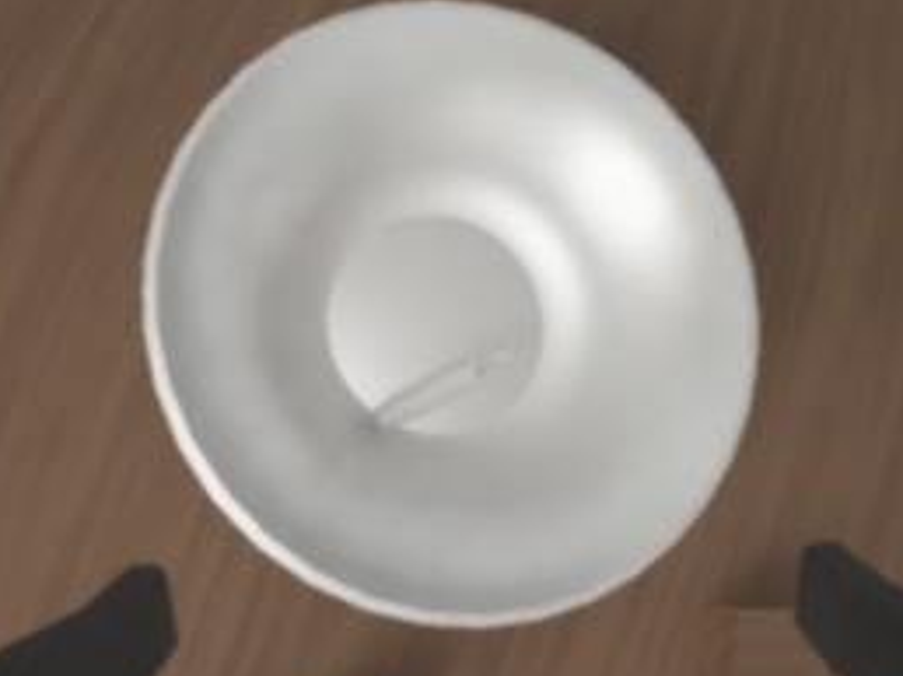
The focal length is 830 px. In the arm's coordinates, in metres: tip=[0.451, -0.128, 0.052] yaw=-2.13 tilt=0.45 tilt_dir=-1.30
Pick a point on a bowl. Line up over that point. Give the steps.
Bowl: pixel (432, 257)
Spot straight below the gripper: (367, 557)
Gap right in the image ≈ 0.029 m
Gap up in the image ≈ 0.096 m
Image right, in the arm's axes = (cos(yaw), sin(yaw)) = (cos(-2.13), sin(-2.13)) = (-0.531, -0.848)
Image up, in the arm's axes = (-sin(yaw), cos(yaw)) = (0.848, -0.531)
Move = gap right × image right + gap up × image up = 0.029 × (-0.531, -0.848) + 0.096 × (0.848, -0.531) = (0.066, -0.076) m
Target = tip + move = (0.451, -0.128) + (0.066, -0.076) = (0.517, -0.204) m
Distance to move = √(0.066² + (-0.076)²) = 0.101 m
Lined up already (within 0.02 m)? 0.101 ≥ 0.02, so no
